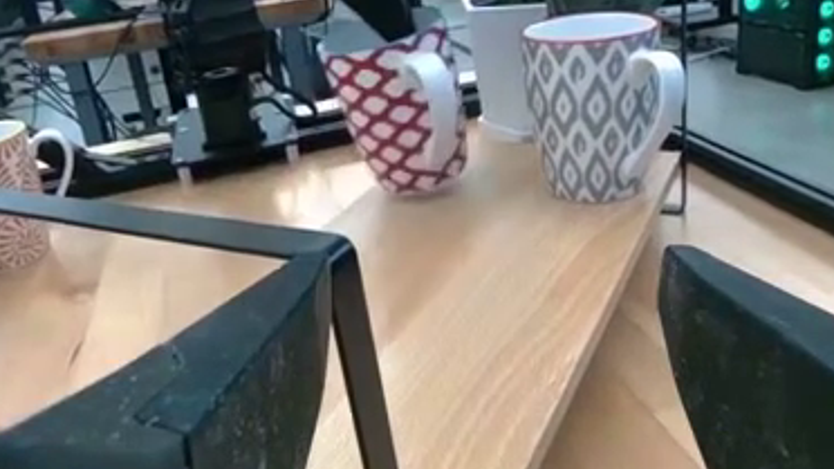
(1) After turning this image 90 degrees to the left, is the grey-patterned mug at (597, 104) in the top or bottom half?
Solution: top
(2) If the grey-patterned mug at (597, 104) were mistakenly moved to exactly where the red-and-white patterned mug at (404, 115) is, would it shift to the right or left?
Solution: left
